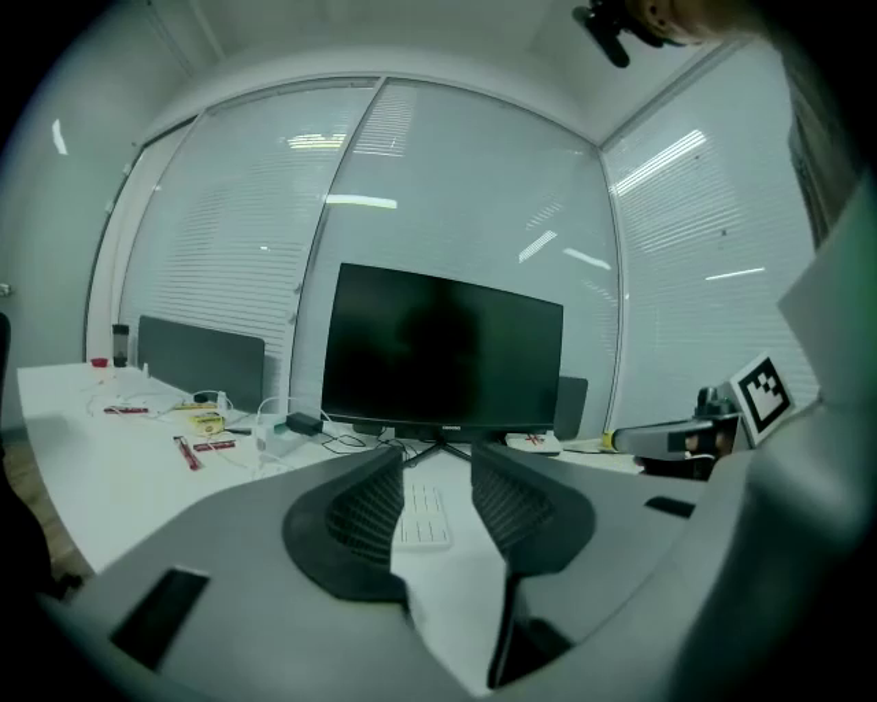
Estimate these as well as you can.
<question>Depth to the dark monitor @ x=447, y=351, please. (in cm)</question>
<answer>Approximately 47.8 centimetres.</answer>
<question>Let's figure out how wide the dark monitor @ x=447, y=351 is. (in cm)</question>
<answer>It measures about 35.5 centimetres.</answer>
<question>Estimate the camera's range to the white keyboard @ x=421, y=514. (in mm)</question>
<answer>The white keyboard @ x=421, y=514 sits about 280 millimetres away.</answer>
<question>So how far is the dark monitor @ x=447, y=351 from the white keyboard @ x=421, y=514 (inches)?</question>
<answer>13.0 inches</answer>
